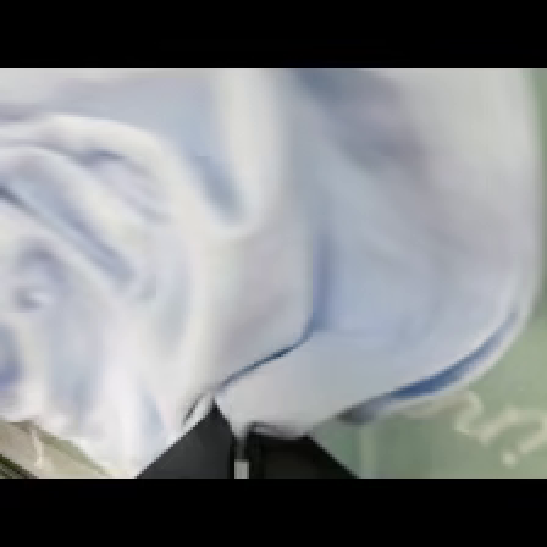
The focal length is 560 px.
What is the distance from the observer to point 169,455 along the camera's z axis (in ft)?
0.464
